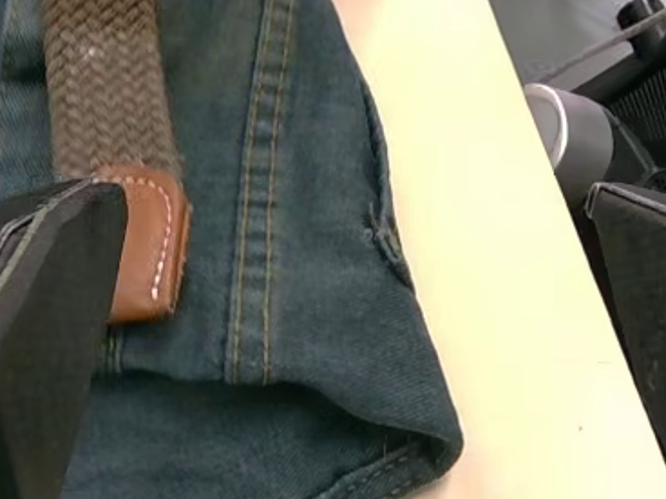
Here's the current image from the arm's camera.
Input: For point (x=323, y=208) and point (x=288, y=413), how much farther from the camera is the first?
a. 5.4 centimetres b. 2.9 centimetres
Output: b. 2.9 centimetres
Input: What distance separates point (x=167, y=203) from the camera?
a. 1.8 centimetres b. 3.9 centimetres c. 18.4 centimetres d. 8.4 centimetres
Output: c. 18.4 centimetres
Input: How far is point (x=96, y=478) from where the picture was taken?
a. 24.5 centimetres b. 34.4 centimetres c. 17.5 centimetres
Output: c. 17.5 centimetres
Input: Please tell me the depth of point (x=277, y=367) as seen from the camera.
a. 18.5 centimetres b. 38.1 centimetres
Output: a. 18.5 centimetres
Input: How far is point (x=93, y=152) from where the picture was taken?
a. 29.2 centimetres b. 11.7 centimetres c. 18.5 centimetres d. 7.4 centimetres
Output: c. 18.5 centimetres
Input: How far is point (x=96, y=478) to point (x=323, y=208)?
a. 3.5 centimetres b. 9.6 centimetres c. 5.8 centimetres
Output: b. 9.6 centimetres
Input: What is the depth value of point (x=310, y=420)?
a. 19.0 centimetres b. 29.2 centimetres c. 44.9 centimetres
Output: a. 19.0 centimetres
